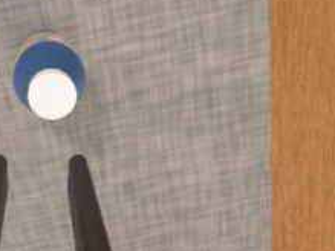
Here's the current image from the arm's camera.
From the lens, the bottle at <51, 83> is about 8.2 inches away.
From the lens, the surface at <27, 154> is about 14.1 inches away.
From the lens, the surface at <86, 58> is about 13.6 inches away.
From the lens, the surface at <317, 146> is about 67.8 inches away.
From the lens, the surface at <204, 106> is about 16.1 inches away.
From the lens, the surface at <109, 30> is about 13.6 inches away.
